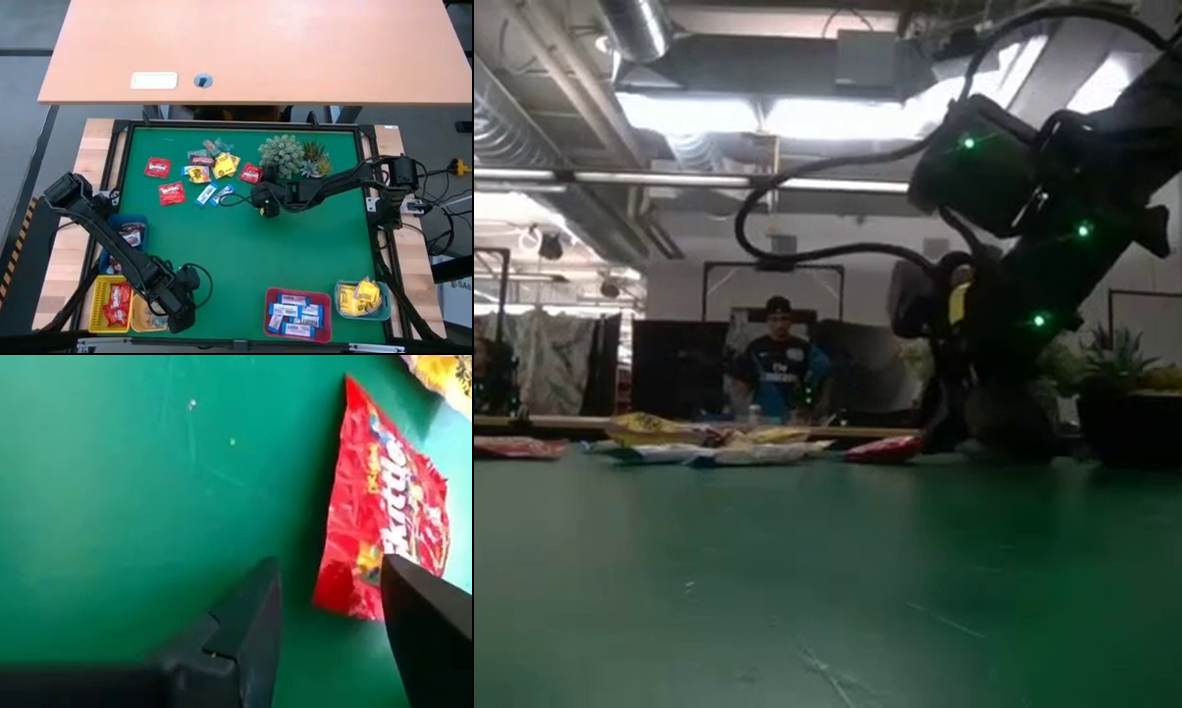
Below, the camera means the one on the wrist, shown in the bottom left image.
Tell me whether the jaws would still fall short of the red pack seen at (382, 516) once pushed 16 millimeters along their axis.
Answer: yes
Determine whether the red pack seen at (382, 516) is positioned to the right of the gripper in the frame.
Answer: yes
